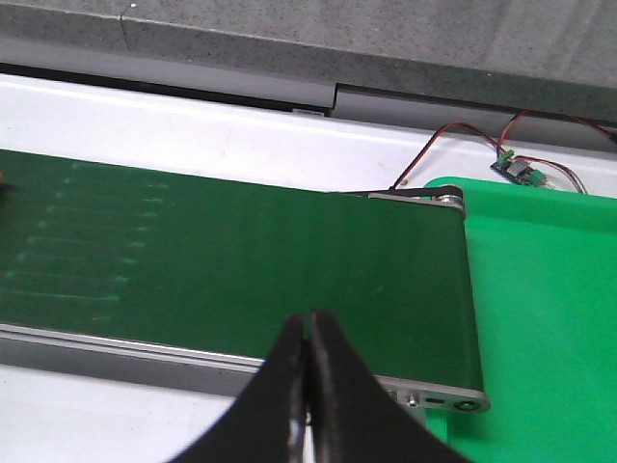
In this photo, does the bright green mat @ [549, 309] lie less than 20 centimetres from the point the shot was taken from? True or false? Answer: false
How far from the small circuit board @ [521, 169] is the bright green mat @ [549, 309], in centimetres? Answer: 16.6 centimetres
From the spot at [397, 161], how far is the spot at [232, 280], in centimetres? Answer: 26.2 centimetres
